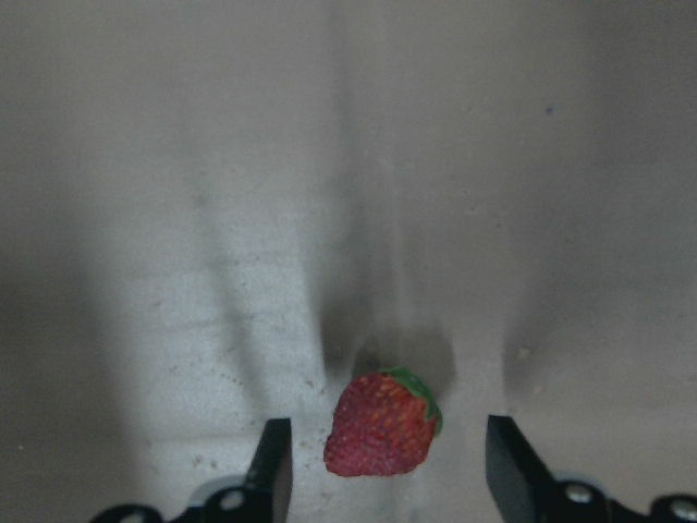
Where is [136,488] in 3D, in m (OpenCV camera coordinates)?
(-0.085, 0.090, 0.202)

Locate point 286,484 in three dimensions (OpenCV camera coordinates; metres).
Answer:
(-0.018, 0.061, 0.141)

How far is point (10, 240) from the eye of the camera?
185 mm

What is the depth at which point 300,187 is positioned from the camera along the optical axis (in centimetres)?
17.3

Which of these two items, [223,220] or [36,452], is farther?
[36,452]

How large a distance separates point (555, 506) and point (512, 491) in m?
0.025

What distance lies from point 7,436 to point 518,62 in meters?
0.236

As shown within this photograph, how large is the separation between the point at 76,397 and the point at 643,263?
21.2 centimetres

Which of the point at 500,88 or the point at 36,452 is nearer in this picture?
the point at 500,88

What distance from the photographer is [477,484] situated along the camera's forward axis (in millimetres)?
190

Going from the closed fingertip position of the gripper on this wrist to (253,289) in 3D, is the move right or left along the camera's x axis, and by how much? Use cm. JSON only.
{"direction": "left", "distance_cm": 4.7}

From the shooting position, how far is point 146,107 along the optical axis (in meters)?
0.171

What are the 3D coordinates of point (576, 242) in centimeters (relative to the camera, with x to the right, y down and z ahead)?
(7.6, -0.7, 16.9)

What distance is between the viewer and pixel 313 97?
0.166m

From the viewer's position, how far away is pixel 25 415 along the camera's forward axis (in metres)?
0.199

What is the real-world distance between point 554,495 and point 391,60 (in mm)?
131

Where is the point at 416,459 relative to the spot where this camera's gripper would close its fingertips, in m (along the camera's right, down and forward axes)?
(0.009, 0.006, 0.003)

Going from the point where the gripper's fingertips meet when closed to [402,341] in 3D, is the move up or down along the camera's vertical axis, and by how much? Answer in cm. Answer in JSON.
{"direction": "up", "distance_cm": 3.0}

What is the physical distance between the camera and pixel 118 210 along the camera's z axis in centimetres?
17.9

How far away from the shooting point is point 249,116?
169 mm

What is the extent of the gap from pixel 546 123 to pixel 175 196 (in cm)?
12.6

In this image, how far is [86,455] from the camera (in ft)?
0.658

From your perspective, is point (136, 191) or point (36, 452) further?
point (36, 452)

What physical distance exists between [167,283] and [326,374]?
0.066m

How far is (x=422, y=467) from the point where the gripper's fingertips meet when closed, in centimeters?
3.8
